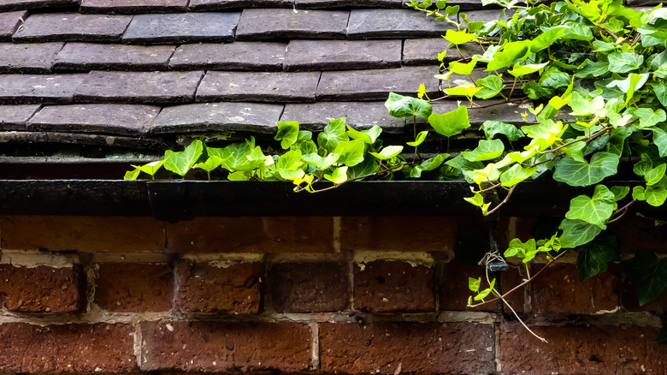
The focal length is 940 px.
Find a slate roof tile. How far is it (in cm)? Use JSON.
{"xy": [95, 119], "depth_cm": 117.8}
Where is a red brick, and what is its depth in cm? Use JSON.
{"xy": [227, 347], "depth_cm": 125.7}
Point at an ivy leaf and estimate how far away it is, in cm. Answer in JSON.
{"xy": [586, 169], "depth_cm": 106.4}
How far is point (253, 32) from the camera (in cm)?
132.2
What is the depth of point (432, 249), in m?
1.224
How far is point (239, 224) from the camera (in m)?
1.247
